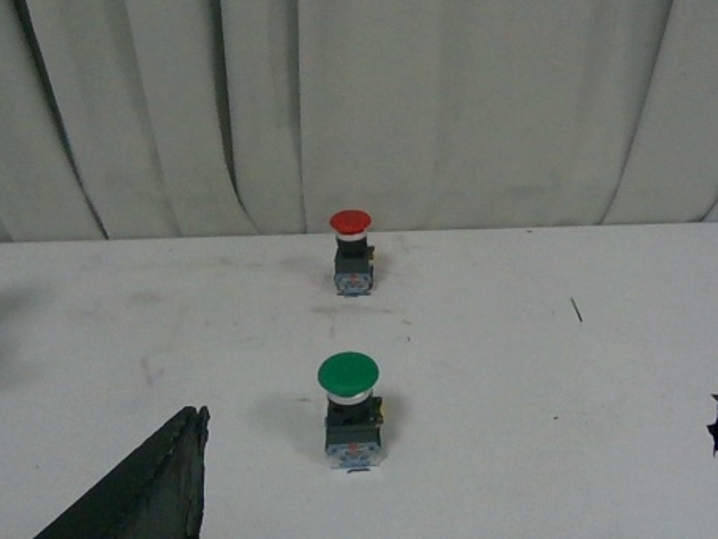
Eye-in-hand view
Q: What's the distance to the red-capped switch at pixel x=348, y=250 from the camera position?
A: Roughly 0.580 metres from the viewpoint.
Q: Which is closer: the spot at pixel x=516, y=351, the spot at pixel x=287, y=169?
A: The spot at pixel x=516, y=351, it seems.
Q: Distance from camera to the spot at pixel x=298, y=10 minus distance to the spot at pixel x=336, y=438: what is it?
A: The gap is 0.161 metres.
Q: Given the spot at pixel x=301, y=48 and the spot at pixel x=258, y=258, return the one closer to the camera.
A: The spot at pixel x=301, y=48 is in front.
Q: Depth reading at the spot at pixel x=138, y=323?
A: Depth: 0.583 metres.
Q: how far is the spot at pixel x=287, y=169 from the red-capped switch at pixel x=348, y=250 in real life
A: Roughly 0.134 metres in a straight line.
